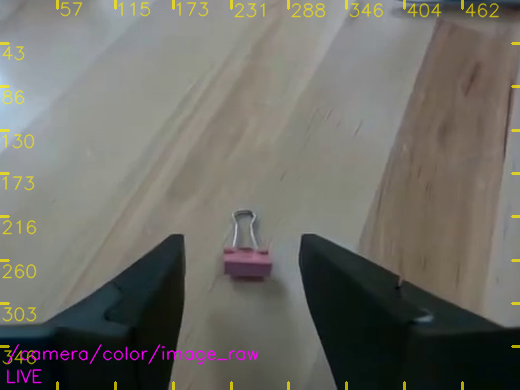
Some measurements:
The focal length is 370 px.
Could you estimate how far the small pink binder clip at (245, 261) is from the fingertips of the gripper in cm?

around 1.2 centimetres

